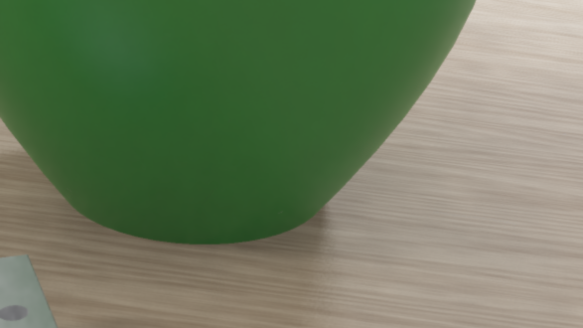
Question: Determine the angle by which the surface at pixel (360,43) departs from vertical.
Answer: About 17°.

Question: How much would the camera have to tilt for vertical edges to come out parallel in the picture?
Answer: About 23°.

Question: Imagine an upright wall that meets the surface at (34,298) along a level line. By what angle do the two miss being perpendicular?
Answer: About 0°.

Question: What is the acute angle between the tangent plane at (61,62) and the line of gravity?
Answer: About 20°.

